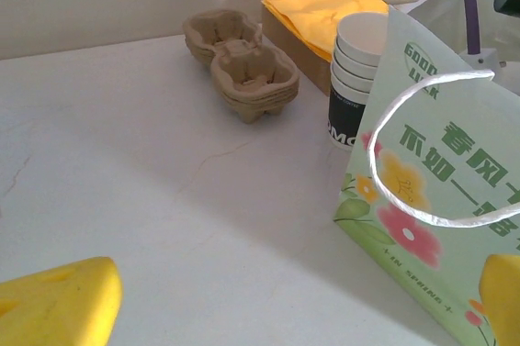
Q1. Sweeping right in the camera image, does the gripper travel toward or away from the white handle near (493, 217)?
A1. toward

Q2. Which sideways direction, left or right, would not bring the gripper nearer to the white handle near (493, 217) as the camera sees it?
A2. left

